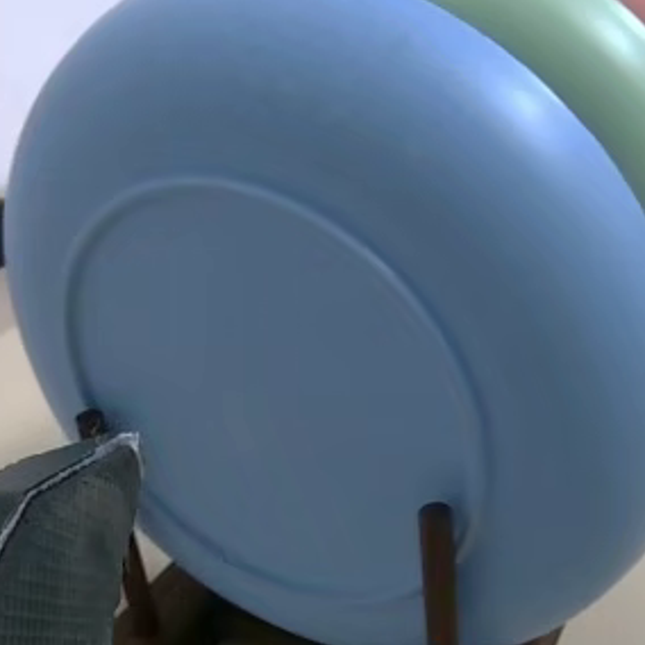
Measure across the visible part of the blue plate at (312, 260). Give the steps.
True span ~ 17.3 cm
Edge pixels: (118, 6), (580, 610)
Apparent span = sqrt((580 - 118)**2 + (610 - 6)**2) = 760 px
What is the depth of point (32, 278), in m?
0.232
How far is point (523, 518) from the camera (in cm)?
19.5
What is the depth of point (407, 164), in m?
0.166
